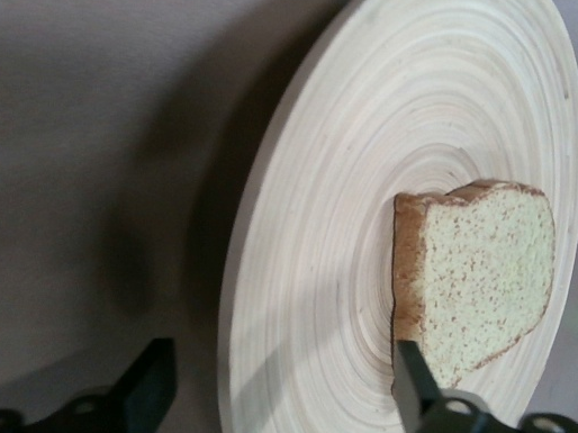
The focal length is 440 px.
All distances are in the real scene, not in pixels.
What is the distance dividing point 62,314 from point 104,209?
0.036 metres

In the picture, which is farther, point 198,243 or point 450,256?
point 450,256

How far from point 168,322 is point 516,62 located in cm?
23.0

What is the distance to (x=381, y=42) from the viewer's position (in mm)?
161

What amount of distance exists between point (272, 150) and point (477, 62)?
151 millimetres

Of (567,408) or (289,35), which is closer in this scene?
(289,35)

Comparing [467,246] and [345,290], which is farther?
[467,246]

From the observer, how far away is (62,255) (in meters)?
0.141

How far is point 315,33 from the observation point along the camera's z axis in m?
0.190

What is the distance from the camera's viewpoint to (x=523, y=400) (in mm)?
308

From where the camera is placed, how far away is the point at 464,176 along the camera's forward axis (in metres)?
0.256

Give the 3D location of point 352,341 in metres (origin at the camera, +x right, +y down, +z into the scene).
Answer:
(0.031, 0.061, 0.214)

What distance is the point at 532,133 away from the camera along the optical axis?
0.901ft

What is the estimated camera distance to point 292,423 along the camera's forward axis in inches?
7.05

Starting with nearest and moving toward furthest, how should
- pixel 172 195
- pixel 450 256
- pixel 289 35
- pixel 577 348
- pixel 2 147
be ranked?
pixel 2 147 < pixel 172 195 < pixel 289 35 < pixel 450 256 < pixel 577 348

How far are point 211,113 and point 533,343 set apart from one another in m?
0.279

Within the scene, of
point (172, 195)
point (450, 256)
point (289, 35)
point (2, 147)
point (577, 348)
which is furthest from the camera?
point (577, 348)

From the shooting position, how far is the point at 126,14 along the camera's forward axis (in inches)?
5.51

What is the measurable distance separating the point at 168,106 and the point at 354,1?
7.3cm

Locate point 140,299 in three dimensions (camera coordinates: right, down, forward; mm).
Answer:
(-53, 30, 160)

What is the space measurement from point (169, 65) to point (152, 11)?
0.018 meters

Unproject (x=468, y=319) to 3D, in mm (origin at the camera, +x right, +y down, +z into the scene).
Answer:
(103, 60, 247)

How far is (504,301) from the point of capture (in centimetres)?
26.7
